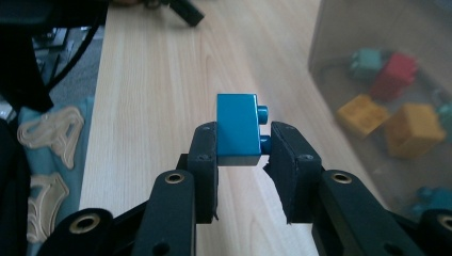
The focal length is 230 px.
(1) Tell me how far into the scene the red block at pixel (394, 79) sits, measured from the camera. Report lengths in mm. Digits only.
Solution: 138
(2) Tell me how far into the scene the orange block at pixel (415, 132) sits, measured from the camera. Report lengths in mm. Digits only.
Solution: 134
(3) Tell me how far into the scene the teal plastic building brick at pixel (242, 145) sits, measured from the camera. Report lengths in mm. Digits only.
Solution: 98
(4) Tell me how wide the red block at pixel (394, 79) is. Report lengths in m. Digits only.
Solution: 0.02
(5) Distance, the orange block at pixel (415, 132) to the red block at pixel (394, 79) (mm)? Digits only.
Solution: 33
